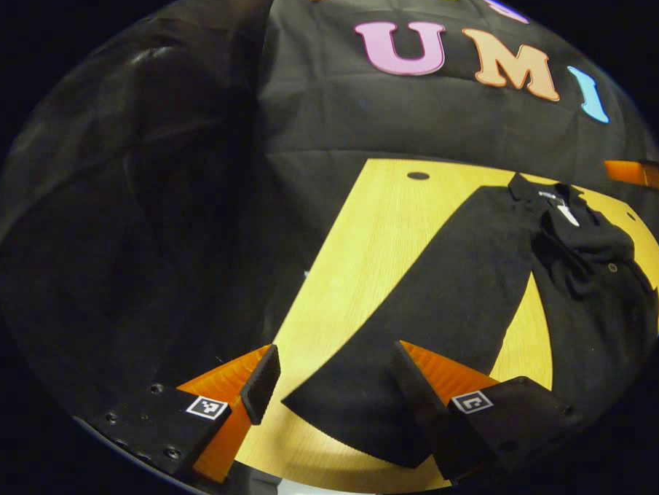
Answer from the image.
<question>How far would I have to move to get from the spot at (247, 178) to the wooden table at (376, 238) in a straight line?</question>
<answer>They're about 23.2 inches apart.</answer>
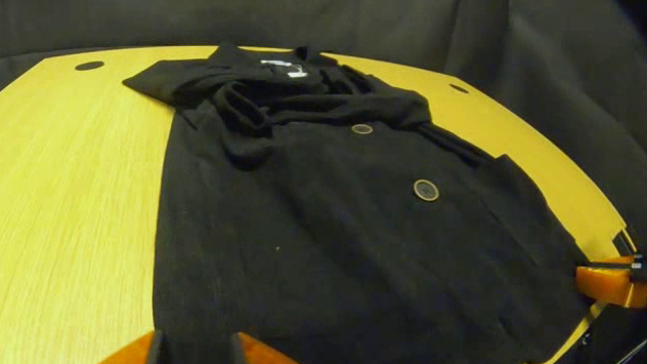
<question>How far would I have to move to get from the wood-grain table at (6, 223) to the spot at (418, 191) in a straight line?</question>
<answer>They're about 12.1 inches apart.</answer>
